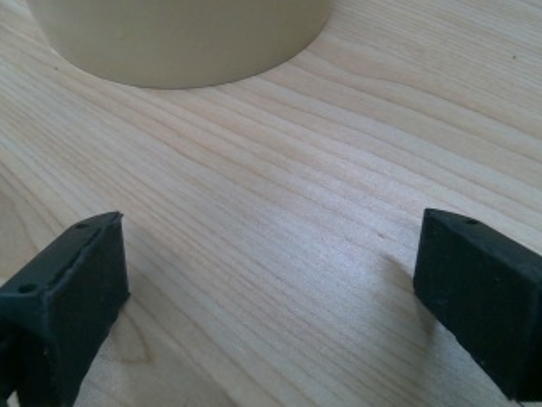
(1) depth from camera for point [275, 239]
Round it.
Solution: about 0.11 m
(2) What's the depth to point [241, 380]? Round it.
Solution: about 0.09 m
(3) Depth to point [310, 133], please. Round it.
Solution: about 0.13 m
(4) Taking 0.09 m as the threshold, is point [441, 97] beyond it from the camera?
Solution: yes
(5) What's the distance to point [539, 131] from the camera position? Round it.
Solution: about 0.14 m
